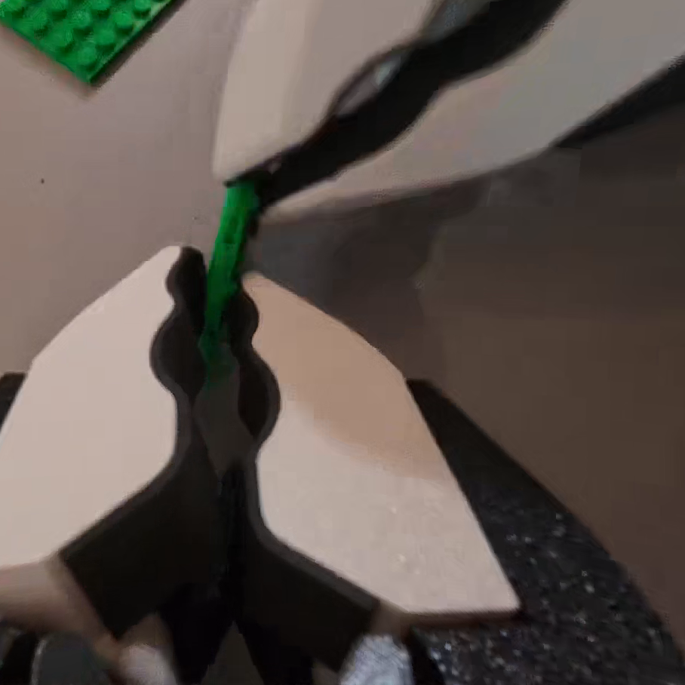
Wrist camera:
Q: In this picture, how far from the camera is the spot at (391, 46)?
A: ~3.8 in
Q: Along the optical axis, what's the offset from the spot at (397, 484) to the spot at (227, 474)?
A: ~2.2 in
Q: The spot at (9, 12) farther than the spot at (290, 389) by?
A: ~1.9 in
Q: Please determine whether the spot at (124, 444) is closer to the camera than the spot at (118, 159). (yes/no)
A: yes
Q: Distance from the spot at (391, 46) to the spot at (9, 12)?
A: ~4.4 in
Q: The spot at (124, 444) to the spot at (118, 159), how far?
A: ~3.8 in
